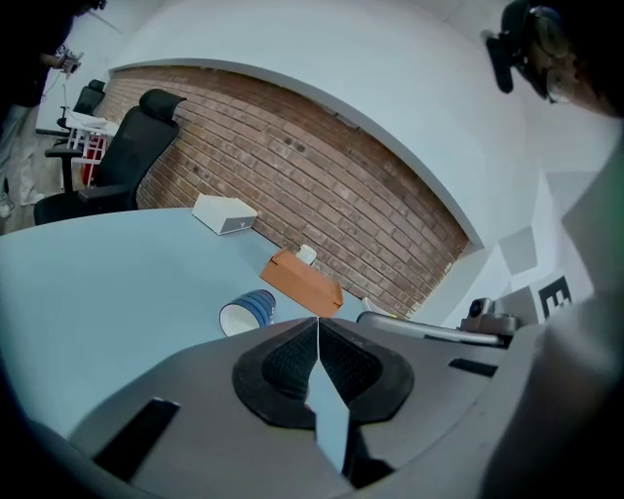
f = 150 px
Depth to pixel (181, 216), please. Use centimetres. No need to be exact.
It's roughly 37 centimetres from the lens.
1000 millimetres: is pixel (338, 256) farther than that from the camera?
no
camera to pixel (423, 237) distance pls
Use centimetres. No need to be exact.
Pixel (423, 237) sits about 65 centimetres away.
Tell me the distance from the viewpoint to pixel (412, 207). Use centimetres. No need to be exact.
Roughly 62 centimetres.
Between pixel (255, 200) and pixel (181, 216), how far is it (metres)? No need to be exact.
They're about 0.33 metres apart.
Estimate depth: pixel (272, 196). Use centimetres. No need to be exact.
Depth: 63 centimetres.
